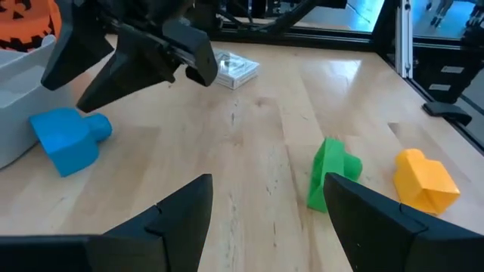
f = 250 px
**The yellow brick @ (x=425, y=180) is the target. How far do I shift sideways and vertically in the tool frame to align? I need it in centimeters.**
right: 14 centimetres and down: 5 centimetres

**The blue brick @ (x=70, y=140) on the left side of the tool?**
yep

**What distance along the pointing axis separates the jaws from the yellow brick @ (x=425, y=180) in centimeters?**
~8 centimetres

